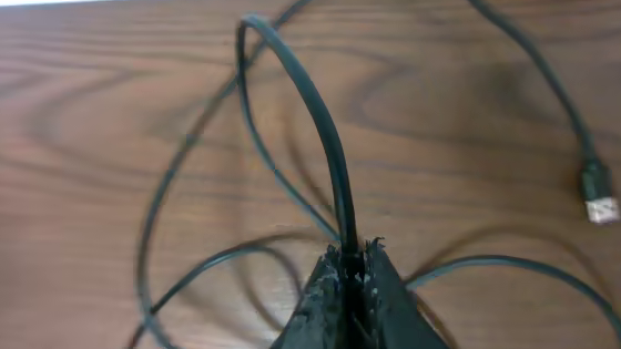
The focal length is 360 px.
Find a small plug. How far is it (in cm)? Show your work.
Pixel: (596, 183)
Opposite edges: (589, 160), (606, 222)
Size in the image = √((606 − 589)² + (222 − 160)²) = 64 px
True size ≈ 3.5 cm
Distance from the camera = focal length × true size ÷ size in the image = 360 × 3.5 ÷ 64 = 19.7 cm
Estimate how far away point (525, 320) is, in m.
0.193
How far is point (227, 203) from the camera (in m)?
0.235
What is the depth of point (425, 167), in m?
0.218
